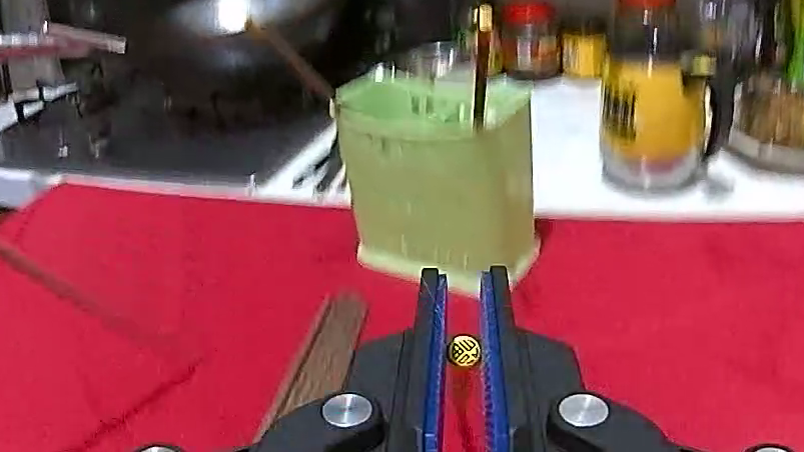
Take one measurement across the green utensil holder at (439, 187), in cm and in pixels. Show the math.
Actual size ≈ 13.9 cm
Edge pixels: (351, 188), (532, 177)
Apparent size = √((532 − 351)² + (188 − 177)²) = 181 px
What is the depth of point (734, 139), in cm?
60.4
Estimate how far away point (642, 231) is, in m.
0.502
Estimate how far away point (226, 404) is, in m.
0.353
